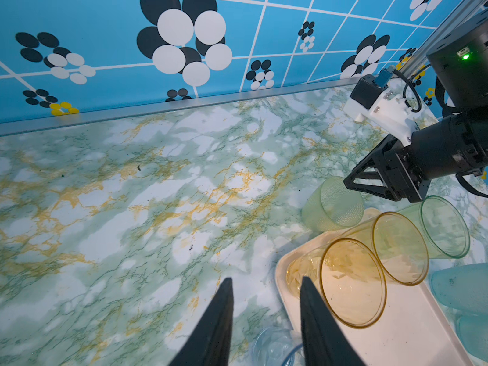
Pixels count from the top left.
My camera shows the tray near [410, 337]; should I move up or down in this frame to point straight at it? Shift down.
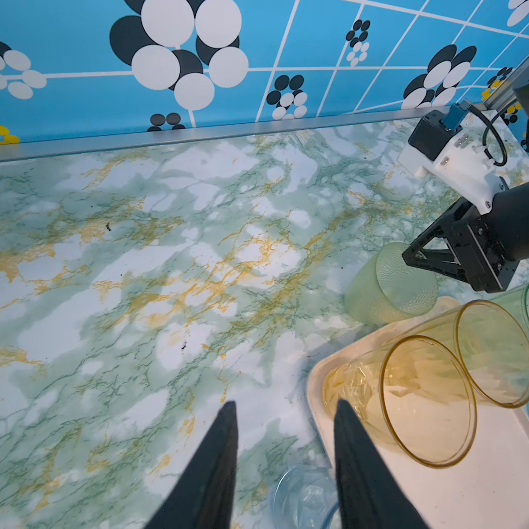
My camera shows the tray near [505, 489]; should I move up or down in this frame to point straight at it? Shift down.
